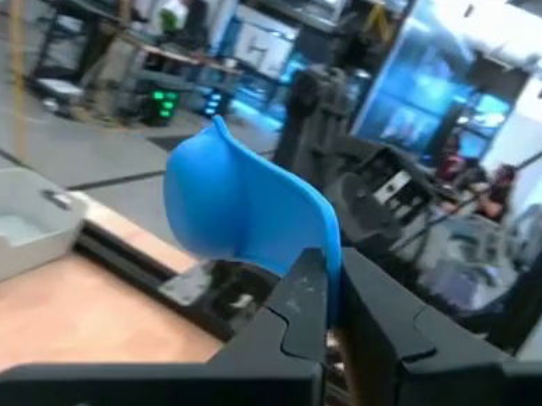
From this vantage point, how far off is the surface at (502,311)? about 556 mm
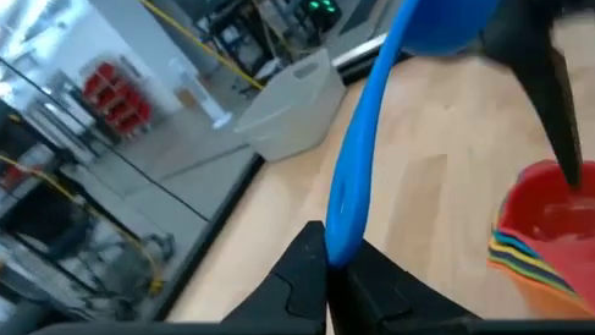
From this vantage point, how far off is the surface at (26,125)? about 2490 mm
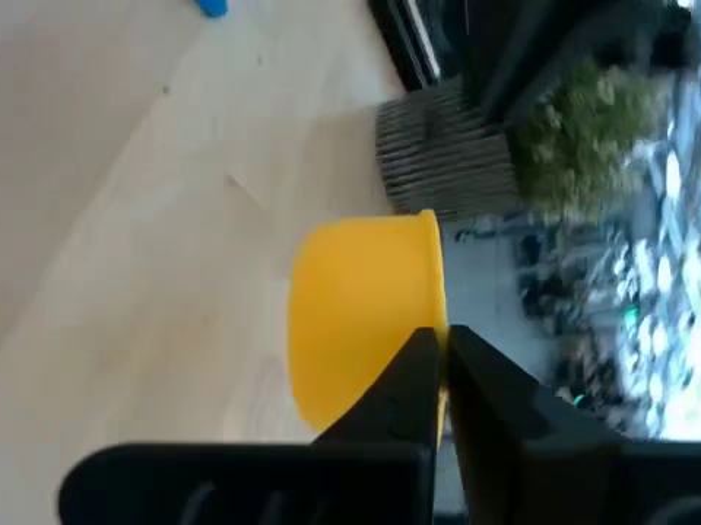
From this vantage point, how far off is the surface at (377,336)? about 120 mm
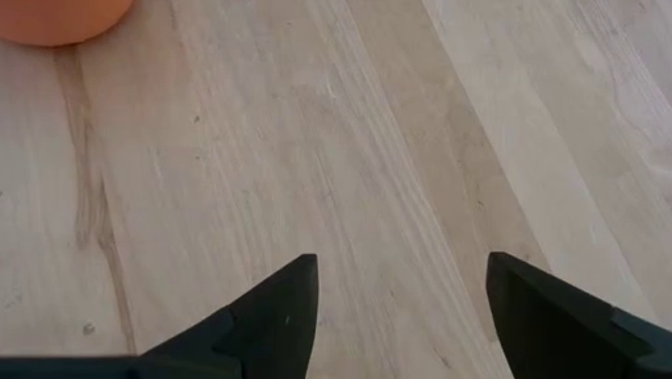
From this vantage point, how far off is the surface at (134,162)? about 189 mm
